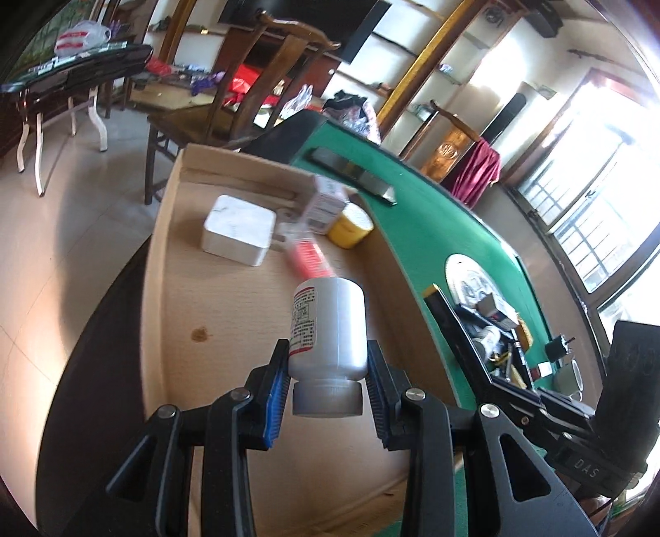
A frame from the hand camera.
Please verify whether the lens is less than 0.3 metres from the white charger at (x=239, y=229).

Yes

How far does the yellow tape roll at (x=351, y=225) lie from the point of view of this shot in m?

About 0.247 metres from the camera.

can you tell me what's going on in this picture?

a black gripper is holding a white bottle upside down over an open box with a few small items in it, on a green-topped table in a room with chairs and a bright window.

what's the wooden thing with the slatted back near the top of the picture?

it's a brown wooden chair.

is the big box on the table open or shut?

it's open at the top, so you can see the things inside.

